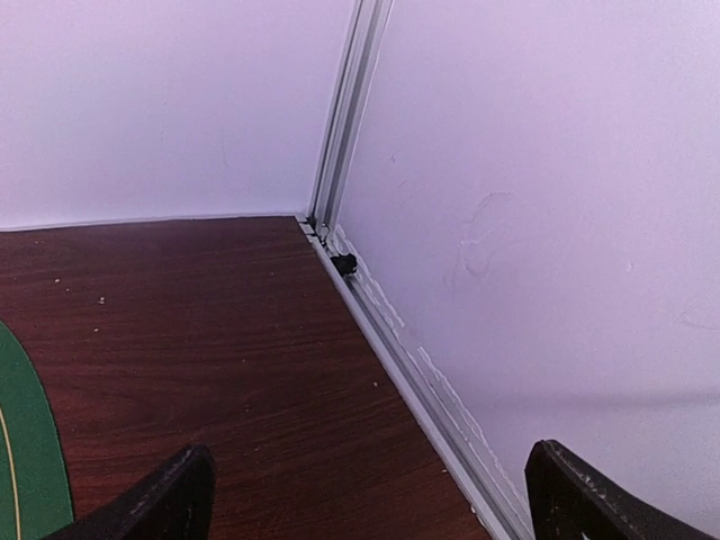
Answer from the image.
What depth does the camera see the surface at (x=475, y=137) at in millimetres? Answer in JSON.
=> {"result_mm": 282}
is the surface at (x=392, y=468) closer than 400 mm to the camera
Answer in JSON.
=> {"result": true}
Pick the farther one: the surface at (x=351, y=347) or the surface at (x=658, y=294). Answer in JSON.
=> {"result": "surface at (x=351, y=347)"}
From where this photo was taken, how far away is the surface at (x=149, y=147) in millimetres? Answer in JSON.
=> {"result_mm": 368}
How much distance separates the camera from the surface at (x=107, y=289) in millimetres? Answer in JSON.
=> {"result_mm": 282}
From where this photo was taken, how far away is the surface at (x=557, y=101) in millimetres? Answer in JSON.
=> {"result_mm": 211}
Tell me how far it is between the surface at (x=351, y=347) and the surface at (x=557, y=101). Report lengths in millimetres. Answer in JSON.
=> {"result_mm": 242}
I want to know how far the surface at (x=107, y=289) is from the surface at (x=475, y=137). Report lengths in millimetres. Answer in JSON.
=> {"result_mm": 336}
